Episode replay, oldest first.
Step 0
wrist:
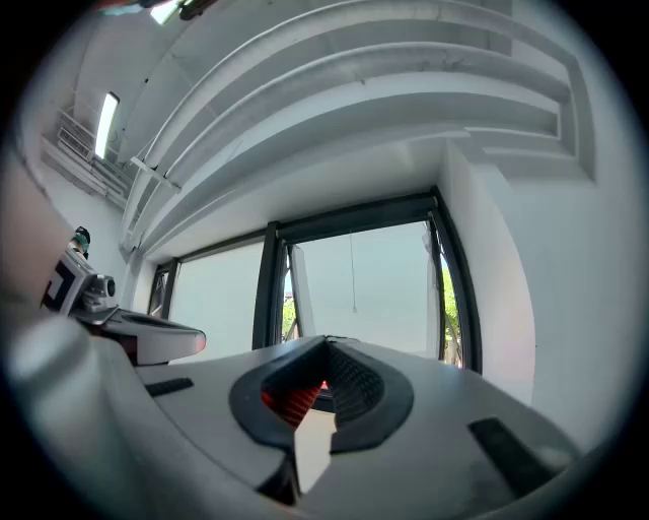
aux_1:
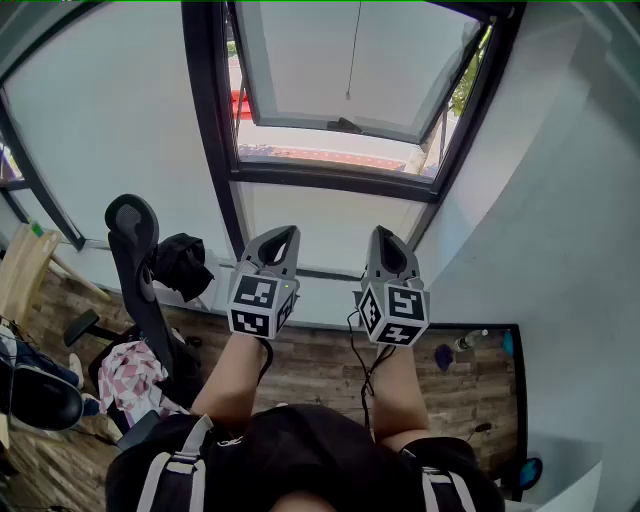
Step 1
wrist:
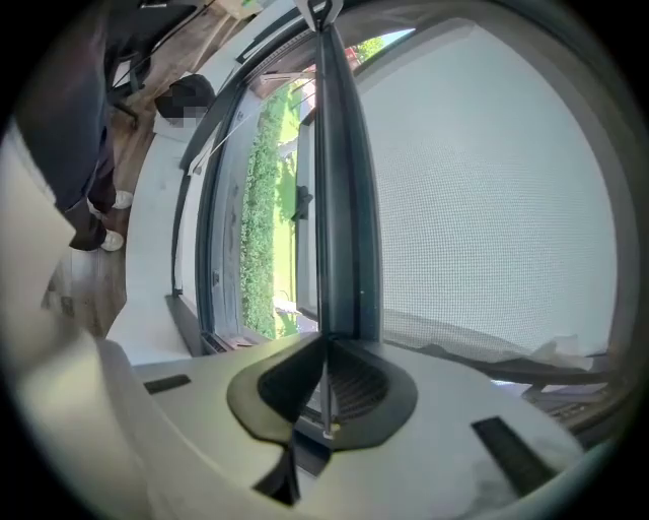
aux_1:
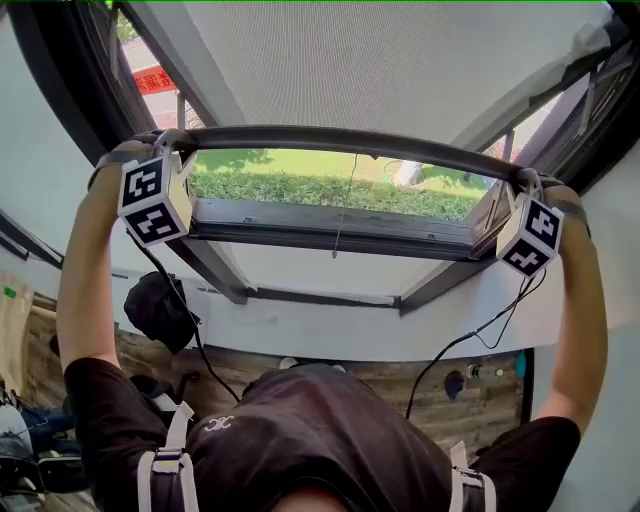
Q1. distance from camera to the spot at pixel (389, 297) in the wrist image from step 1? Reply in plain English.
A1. The distance from the camera to the spot at pixel (389, 297) in the wrist image from step 1 is 30.3 centimetres.

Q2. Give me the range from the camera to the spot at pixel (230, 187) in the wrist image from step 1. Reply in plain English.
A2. The spot at pixel (230, 187) in the wrist image from step 1 lies at roughly 36.4 centimetres from the camera.

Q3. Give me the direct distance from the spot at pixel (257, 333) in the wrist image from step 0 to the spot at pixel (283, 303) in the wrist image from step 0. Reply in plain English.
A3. A straight line from the spot at pixel (257, 333) in the wrist image from step 0 to the spot at pixel (283, 303) in the wrist image from step 0 would be 21.6 centimetres long.

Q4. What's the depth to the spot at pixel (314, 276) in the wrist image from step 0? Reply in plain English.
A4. Measured from the camera, the spot at pixel (314, 276) in the wrist image from step 0 is 90.0 centimetres away.

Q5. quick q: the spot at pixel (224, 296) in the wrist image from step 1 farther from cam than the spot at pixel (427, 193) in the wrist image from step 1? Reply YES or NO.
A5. YES

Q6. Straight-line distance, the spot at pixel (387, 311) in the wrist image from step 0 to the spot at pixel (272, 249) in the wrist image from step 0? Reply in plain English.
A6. Measured point to point, the spot at pixel (387, 311) in the wrist image from step 0 and the spot at pixel (272, 249) in the wrist image from step 0 are 71.4 centimetres apart.

